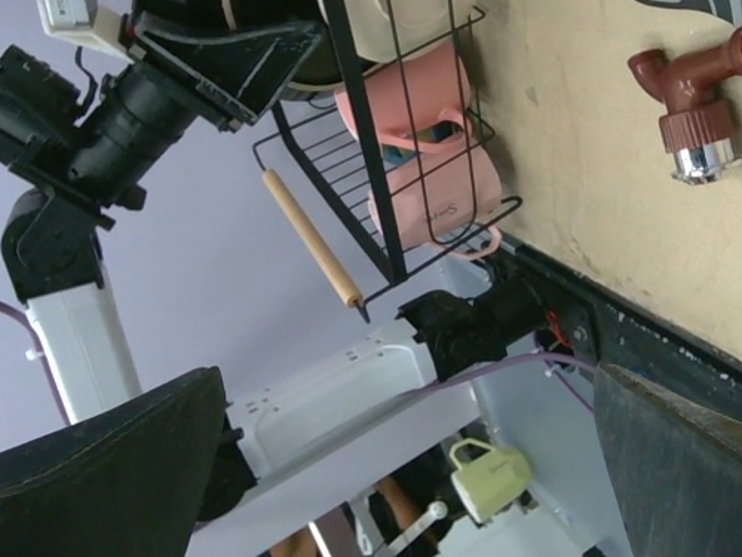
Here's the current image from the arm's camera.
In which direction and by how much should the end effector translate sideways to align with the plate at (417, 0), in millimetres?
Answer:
10mm to the right
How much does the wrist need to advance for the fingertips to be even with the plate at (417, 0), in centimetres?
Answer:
About 35.4cm
